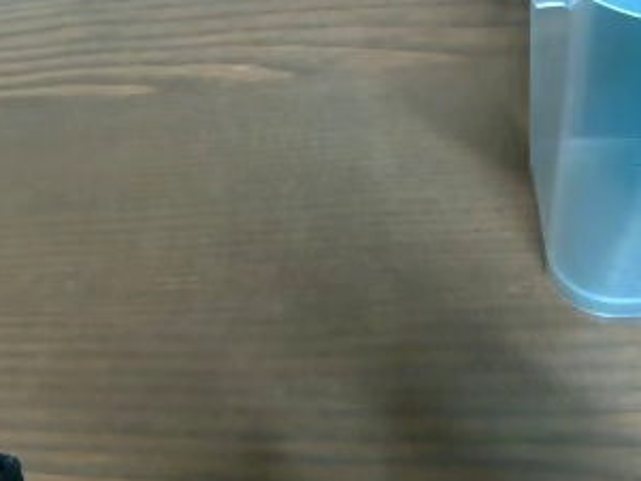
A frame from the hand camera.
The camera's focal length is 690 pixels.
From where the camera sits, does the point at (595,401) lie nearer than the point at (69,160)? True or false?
true

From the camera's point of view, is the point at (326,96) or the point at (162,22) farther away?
point at (162,22)

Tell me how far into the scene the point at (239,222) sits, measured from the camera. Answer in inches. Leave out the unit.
10.1

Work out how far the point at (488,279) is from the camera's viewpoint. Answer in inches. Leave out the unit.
9.0

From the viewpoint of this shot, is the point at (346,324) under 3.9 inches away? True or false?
false

